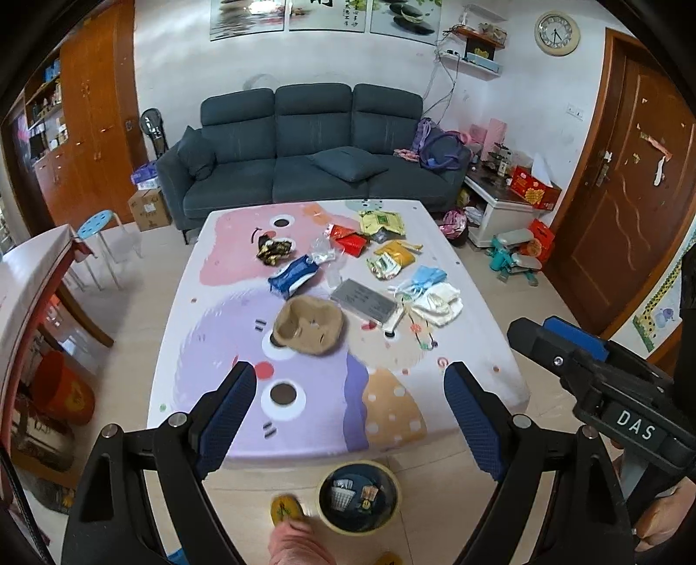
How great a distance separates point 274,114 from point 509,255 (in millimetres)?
1975

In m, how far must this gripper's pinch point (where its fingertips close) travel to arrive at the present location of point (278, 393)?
0.292

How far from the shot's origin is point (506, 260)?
1.522 m

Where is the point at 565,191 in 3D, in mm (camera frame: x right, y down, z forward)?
(1570, -745, 1341)

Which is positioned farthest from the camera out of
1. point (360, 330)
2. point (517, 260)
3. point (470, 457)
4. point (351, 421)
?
point (517, 260)

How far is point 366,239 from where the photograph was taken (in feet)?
1.978

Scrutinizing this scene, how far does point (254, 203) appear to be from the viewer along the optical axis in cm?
147.5

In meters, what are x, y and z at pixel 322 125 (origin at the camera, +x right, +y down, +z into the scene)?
(-0.189, -1.274, 1.733)

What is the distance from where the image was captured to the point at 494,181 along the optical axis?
67.71 inches

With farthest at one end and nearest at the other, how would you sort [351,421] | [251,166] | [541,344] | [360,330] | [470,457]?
1. [251,166]
2. [470,457]
3. [360,330]
4. [351,421]
5. [541,344]

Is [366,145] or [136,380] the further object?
[366,145]

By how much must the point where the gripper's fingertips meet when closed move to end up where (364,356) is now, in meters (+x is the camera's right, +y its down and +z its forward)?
(0.029, 0.066, 0.301)

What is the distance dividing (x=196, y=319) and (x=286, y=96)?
1.882m

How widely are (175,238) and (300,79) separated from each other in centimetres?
160.9

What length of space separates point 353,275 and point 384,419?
0.302 metres

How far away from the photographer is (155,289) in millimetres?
1353

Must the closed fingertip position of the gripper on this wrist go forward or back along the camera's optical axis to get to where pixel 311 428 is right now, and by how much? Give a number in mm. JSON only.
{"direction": "forward", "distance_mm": 213}

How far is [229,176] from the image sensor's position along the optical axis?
1542 mm

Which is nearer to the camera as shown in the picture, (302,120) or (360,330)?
(360,330)

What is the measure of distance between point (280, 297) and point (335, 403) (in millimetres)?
232

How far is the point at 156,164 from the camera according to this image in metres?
1.182

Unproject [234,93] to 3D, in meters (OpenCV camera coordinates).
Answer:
(-0.861, -1.532, 1.481)

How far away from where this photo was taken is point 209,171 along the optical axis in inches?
60.56

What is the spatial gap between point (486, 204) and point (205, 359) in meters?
1.997

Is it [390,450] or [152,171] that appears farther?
[152,171]

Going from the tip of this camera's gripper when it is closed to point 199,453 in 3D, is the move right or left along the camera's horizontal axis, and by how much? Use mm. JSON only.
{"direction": "left", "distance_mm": 45}

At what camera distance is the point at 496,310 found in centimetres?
141.0
